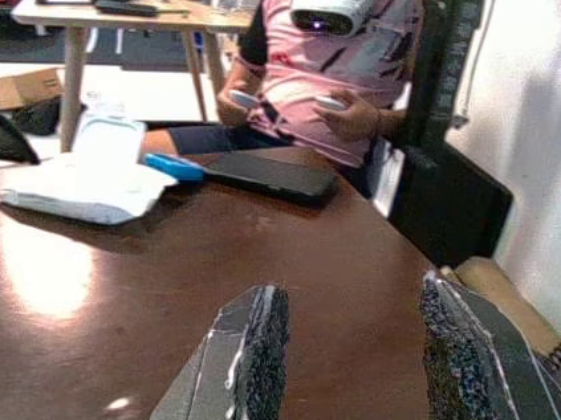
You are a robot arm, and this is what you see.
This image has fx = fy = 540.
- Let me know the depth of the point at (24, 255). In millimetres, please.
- 485 mm
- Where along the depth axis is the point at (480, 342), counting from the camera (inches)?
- 3.2 in
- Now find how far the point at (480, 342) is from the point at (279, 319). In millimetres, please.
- 38 mm
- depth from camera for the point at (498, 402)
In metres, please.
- 0.070 m
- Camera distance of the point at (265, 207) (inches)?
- 23.7 in
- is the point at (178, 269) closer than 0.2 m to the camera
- no
